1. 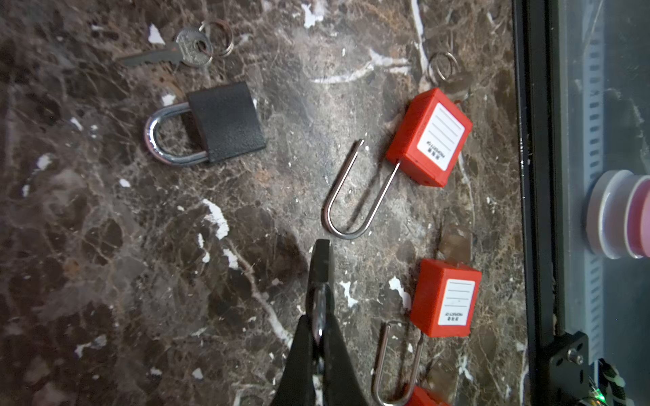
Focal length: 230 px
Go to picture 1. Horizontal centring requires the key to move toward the right.
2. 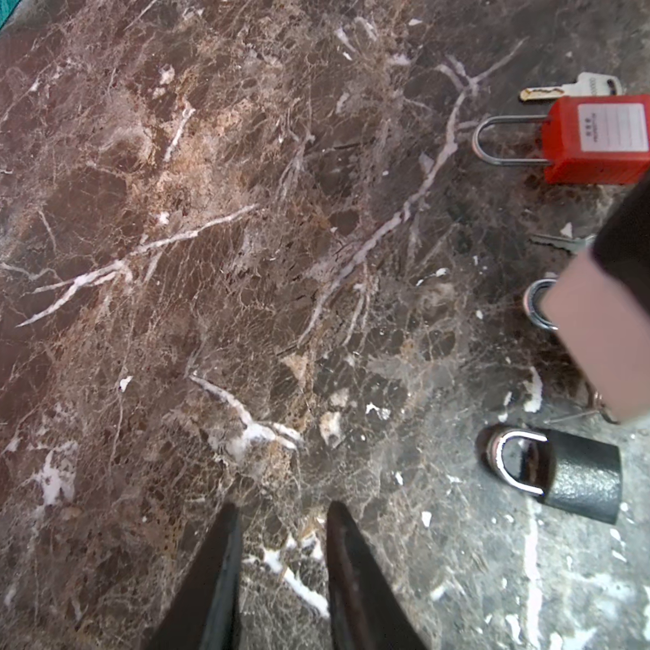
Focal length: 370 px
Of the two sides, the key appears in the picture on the right.
